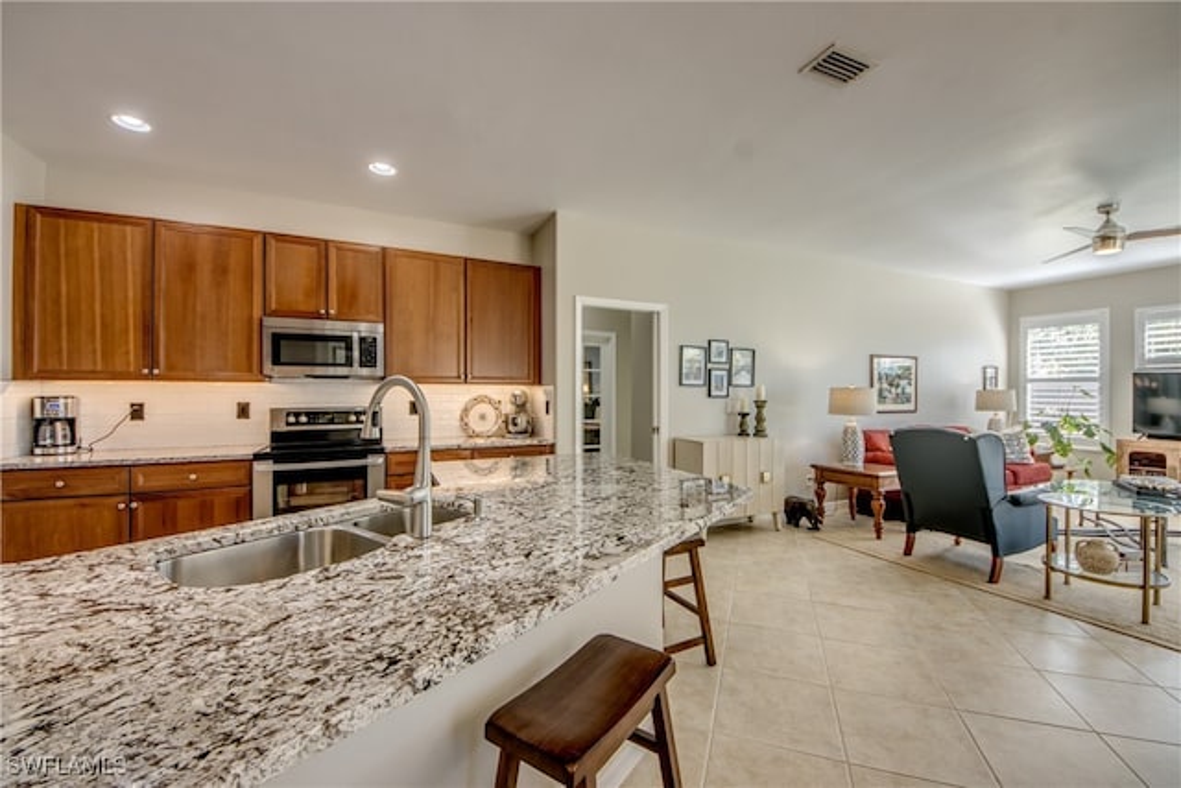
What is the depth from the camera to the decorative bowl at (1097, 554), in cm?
295.9
